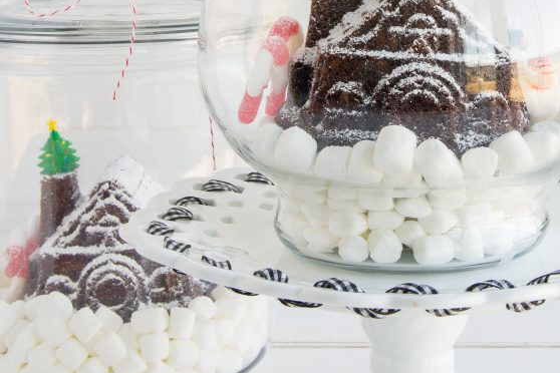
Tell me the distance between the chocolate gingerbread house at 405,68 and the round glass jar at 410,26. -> 1.7 cm
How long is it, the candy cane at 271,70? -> 4.8 cm
